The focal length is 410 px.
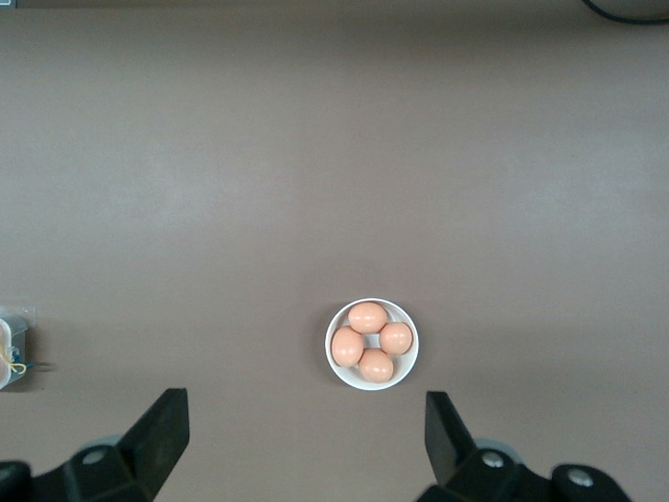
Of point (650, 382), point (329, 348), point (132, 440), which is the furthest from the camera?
point (650, 382)

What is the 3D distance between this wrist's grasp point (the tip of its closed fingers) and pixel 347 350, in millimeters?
360

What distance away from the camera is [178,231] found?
22.40 inches

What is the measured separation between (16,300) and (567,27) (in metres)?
0.86

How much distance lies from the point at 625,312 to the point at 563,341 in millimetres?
95

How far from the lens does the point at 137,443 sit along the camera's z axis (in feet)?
0.37

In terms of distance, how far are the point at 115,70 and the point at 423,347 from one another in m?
0.58

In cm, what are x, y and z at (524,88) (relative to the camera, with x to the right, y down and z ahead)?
(25.9, -22.7, 55.5)

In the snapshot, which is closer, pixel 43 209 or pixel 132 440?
pixel 132 440

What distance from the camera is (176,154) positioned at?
0.57 m

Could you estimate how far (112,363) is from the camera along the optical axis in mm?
576

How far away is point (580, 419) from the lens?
56.6 centimetres

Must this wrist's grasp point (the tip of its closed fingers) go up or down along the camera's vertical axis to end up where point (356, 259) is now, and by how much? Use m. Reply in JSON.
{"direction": "up", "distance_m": 0.050}

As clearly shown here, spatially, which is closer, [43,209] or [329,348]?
[329,348]

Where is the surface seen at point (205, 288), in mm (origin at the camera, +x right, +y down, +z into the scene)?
(-186, 50, 571)

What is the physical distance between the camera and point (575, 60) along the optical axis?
0.55 meters

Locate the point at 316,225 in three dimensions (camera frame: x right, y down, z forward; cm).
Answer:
(-2.9, -3.8, 56.5)

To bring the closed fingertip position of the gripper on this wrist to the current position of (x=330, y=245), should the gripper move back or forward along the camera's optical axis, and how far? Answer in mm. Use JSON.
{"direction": "forward", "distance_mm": 402}

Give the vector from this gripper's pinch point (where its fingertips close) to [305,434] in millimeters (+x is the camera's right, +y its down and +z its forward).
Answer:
(-34, 199, 410)

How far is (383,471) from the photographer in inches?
22.58

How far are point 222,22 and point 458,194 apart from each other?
1.334ft

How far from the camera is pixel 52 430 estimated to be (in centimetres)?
58.0

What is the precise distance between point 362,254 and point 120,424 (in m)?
0.42

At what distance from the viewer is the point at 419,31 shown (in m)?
0.56

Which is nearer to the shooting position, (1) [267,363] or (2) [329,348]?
(2) [329,348]

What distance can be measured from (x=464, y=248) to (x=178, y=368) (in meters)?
0.44

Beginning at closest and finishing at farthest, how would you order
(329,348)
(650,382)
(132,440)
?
1. (132,440)
2. (329,348)
3. (650,382)
